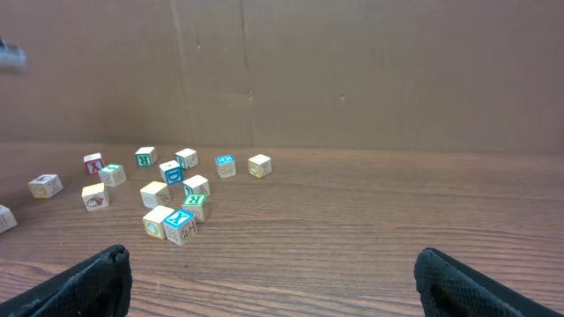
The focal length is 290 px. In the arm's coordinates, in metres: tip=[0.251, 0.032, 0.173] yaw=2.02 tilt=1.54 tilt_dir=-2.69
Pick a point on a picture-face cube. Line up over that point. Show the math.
Picture-face cube: pixel (181, 230)
Where the gripper would land: below the picture
Gap right in the picture: about -0.134 m
Gap up in the picture: about 0.213 m
Picture right, in the arm's axes = (cos(yaw), sin(yaw)) = (cos(2.02), sin(2.02)) = (-0.434, 0.901)
Picture up, in the arm's axes = (-sin(yaw), cos(yaw)) = (-0.901, -0.434)
Move = gap right * picture right + gap up * picture up = -0.134 * (-0.434, 0.901) + 0.213 * (-0.901, -0.434) = (-0.134, -0.213) m
Goal = tip + move = (0.251, 0.032) + (-0.134, -0.213) = (0.117, -0.181) m
Length of the move = sqrt((-0.134)^2 + (-0.213)^2) = 0.252 m
Lined up before moving (within 0.02 m)? 0.252 >= 0.02, so no
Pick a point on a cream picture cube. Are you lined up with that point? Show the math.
Cream picture cube: pixel (155, 194)
Where the gripper would land: below the picture
Gap right in the picture: about -0.198 m
Gap up in the picture: about 0.293 m
Picture right, in the arm's axes = (cos(yaw), sin(yaw)) = (cos(2.02), sin(2.02)) = (-0.434, 0.901)
Picture up, in the arm's axes = (-sin(yaw), cos(yaw)) = (-0.901, -0.434)
Move = gap right * picture right + gap up * picture up = -0.198 * (-0.434, 0.901) + 0.293 * (-0.901, -0.434) = (-0.178, -0.306) m
Goal = tip + move = (0.251, 0.032) + (-0.178, -0.306) = (0.073, -0.274) m
Length of the move = sqrt((-0.178)^2 + (-0.306)^2) = 0.354 m
Lined up (within 0.02 m)? 0.354 >= 0.02, so no
